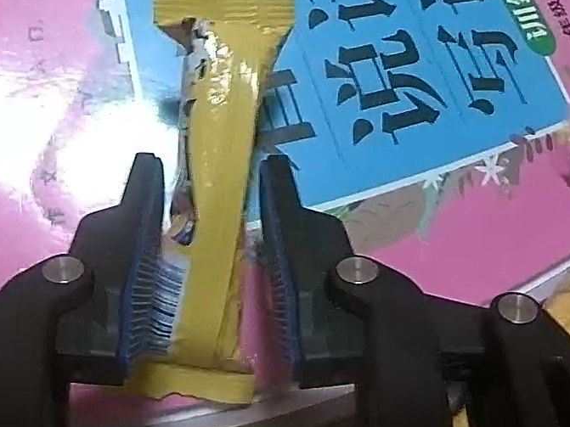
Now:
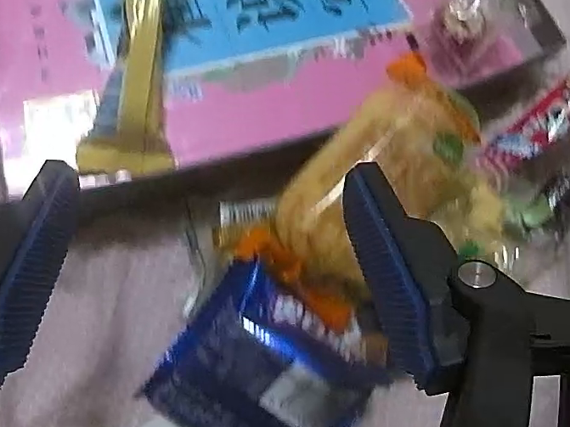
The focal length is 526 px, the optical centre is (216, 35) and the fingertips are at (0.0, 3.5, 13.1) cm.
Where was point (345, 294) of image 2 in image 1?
out of view
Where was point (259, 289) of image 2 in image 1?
out of view
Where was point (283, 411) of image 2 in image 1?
out of view
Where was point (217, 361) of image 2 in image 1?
out of view
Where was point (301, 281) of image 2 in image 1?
out of view
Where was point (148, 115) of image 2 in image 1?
[226, 316]
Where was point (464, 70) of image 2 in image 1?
out of view
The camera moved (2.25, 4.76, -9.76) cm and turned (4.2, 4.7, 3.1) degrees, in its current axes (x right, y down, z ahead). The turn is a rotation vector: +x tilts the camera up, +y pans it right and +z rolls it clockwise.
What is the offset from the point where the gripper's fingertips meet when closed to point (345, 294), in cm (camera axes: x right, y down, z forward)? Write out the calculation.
In image 1: out of view, so can't triangulate
Depth ≈ 16.2 cm
Right of the camera ≈ 4.4 cm
Down from the camera ≈ 9.0 cm
Offset = (right, down, depth) - fingertips = (4.4, 9.0, 16.2) - (0.0, 3.5, 13.1) = (4.4, 5.5, 3.1) cm
Is that point where the fingertips would close? no
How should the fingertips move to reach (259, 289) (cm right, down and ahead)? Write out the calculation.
In image 1: out of view, so can't triangulate
Depth ≈ 15.8 cm
Right of the camera ≈ 1.4 cm
Down from the camera ≈ 8.3 cm
Offset = (right, down, depth) - fingertips = (1.4, 8.3, 15.8) - (0.0, 3.5, 13.1) = (1.4, 4.8, 2.7) cm
Is that point where the fingertips would close? no
